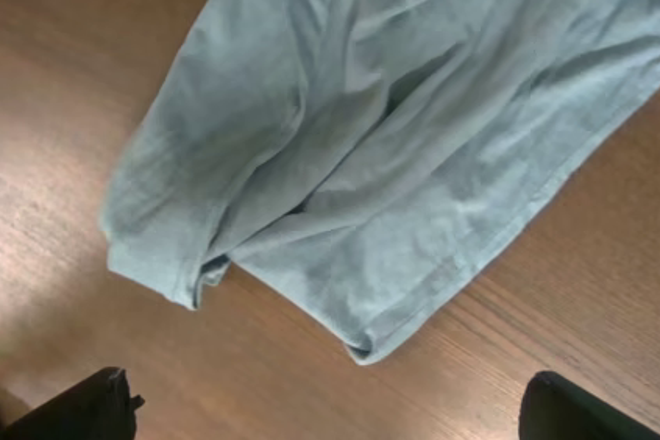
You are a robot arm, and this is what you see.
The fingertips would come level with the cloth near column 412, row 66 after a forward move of 10.2 in.
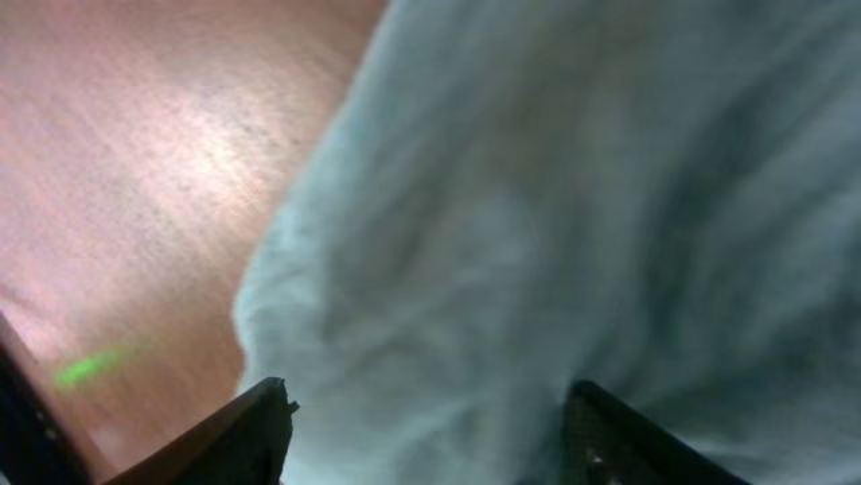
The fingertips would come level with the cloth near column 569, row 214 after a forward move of 1.6 in.
